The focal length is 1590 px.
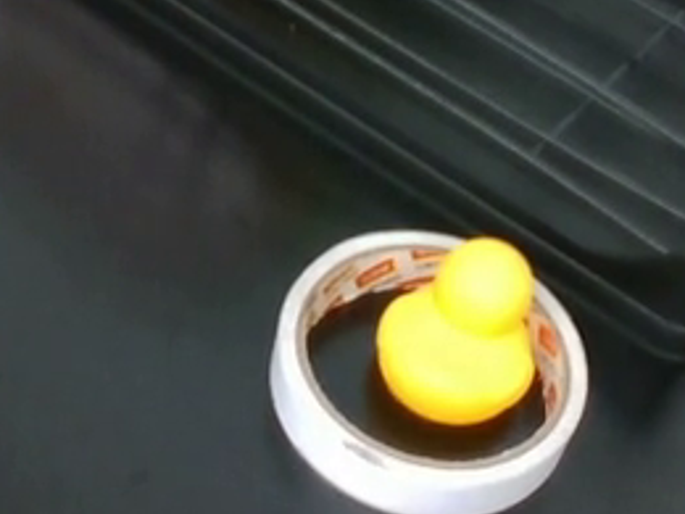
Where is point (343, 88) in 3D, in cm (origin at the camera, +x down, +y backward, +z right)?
(-5.8, -54.6, 0.0)

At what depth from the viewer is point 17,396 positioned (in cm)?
45.1

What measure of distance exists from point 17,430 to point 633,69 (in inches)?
10.51

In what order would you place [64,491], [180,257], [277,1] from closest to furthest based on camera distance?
[64,491] < [180,257] < [277,1]

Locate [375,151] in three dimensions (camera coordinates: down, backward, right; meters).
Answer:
(-0.035, -0.532, 0.011)

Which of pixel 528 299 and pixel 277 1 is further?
pixel 277 1

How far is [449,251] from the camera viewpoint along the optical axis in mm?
491

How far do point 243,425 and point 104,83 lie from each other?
143 millimetres

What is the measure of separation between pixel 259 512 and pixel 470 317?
8.1 cm

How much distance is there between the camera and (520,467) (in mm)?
446

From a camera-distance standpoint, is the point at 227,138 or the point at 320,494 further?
the point at 227,138

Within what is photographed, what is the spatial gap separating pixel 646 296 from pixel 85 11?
21.7 cm

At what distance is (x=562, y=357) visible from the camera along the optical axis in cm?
47.6

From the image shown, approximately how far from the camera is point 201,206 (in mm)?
510

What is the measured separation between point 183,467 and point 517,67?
20.6cm

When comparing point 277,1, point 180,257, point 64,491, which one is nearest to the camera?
point 64,491

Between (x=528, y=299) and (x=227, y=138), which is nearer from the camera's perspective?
(x=528, y=299)

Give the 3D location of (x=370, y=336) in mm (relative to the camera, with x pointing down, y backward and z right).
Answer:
(24, -486, 8)

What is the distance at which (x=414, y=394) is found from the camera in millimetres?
461

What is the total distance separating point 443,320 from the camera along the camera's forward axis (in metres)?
0.46

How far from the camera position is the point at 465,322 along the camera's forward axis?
0.46 metres

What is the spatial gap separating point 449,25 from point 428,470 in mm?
198

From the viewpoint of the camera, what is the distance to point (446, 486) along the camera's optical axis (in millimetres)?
440
